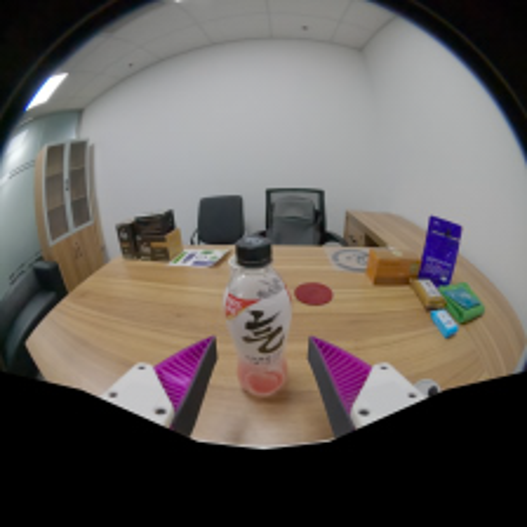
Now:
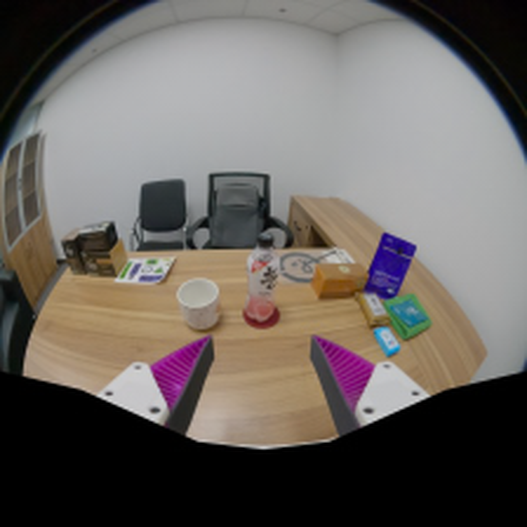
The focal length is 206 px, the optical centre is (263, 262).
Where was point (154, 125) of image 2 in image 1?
[209, 144]
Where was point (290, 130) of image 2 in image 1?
[340, 148]
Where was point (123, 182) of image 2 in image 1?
[181, 197]
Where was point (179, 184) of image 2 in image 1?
[238, 200]
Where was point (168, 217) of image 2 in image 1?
[226, 230]
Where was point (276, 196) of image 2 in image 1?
[331, 215]
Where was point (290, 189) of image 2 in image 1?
[345, 207]
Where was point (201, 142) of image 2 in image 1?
[256, 161]
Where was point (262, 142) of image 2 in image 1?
[314, 160]
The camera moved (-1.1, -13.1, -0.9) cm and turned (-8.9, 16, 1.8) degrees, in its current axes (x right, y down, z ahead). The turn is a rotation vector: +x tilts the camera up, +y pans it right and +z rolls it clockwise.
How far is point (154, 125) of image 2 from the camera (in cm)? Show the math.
Same point in image 1: (209, 144)
Lens distortion: too large to triangulate
Depth by eye ≈ 120.8 cm
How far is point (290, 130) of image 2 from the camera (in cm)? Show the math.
Same point in image 1: (340, 148)
Lens distortion: too large to triangulate
Depth by eye ≈ 145.1 cm
